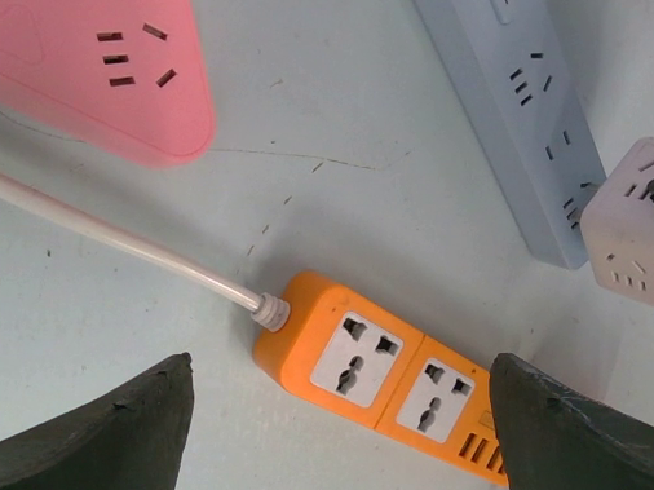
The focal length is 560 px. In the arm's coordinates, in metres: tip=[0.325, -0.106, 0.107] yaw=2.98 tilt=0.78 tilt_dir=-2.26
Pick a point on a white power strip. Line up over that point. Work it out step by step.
White power strip: pixel (489, 25)
Going straight down, the gripper lands at: (247, 304)
Error right in the picture ~ 0.105 m
Error up in the picture ~ 0.112 m
Picture right, in the arm's axes = (cos(yaw), sin(yaw)) = (cos(2.98), sin(2.98)) = (-0.987, 0.161)
Picture up, in the arm's axes = (-sin(yaw), cos(yaw)) = (-0.161, -0.987)
Move = error right * picture right + error up * picture up = 0.105 * (-0.987, 0.161) + 0.112 * (-0.161, -0.987) = (-0.122, -0.094) m
New position = tip + move = (0.325, -0.106) + (-0.122, -0.094) = (0.203, -0.200) m
Length of the move = sqrt((-0.122)**2 + (-0.094)**2) = 0.154 m
Lined up to begin with (within 0.02 m)? 0.154 >= 0.02, so no
